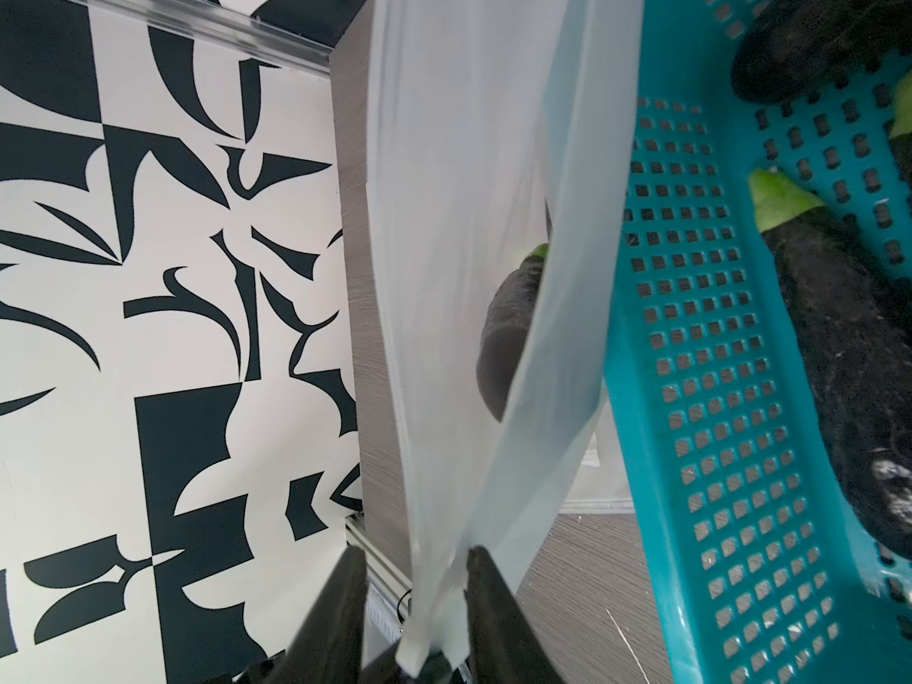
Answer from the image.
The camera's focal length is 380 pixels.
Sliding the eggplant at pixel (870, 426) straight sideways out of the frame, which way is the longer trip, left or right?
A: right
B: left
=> B
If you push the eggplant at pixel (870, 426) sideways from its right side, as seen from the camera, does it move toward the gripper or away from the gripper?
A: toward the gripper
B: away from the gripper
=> A
